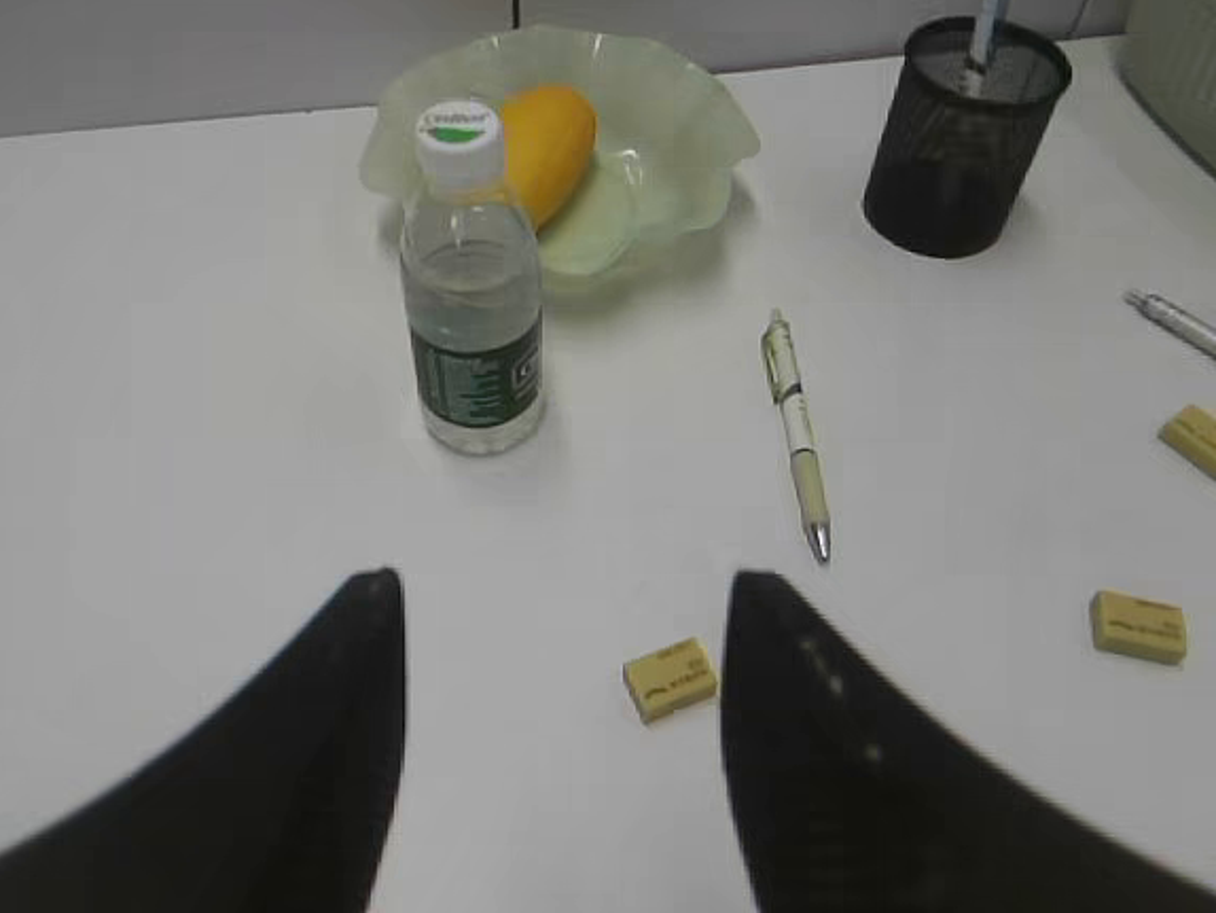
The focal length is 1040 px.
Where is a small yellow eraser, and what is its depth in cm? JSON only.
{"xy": [672, 678], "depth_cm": 40.6}
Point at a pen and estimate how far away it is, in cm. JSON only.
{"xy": [780, 361], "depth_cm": 51.9}
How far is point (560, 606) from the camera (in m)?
0.438
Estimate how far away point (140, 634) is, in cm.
43.0
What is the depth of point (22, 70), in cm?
62.2
